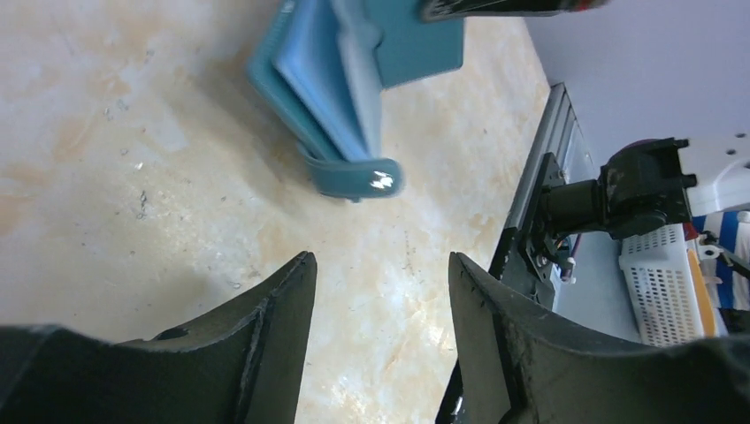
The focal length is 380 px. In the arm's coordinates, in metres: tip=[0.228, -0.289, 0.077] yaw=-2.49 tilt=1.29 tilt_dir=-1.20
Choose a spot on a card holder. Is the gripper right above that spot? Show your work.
Card holder: pixel (354, 79)
Going straight down, the gripper lands at: (287, 277)
Error right in the picture ≈ 0.007 m
Error up in the picture ≈ 0.102 m
Picture right, in the arm's axes = (cos(yaw), sin(yaw)) = (cos(-2.49), sin(-2.49)) = (-0.795, -0.606)
Picture up, in the arm's axes = (-sin(yaw), cos(yaw)) = (0.606, -0.795)
Move = error right × picture right + error up × picture up = 0.007 × (-0.795, -0.606) + 0.102 × (0.606, -0.795) = (0.056, -0.085) m
Target = tip + move = (0.228, -0.289) + (0.056, -0.085) = (0.284, -0.374) m
Distance to move = √(0.056² + (-0.085)²) = 0.102 m
Lined up (within 0.02 m)? 0.102 ≥ 0.02, so no
